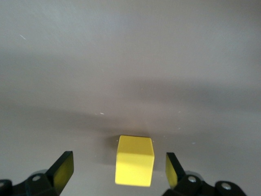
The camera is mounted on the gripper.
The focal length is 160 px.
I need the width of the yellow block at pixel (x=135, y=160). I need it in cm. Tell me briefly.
The true width of the yellow block at pixel (x=135, y=160) is 4.8 centimetres.
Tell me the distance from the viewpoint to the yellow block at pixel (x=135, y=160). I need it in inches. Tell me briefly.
The distance from the camera to the yellow block at pixel (x=135, y=160) is 8.0 inches.
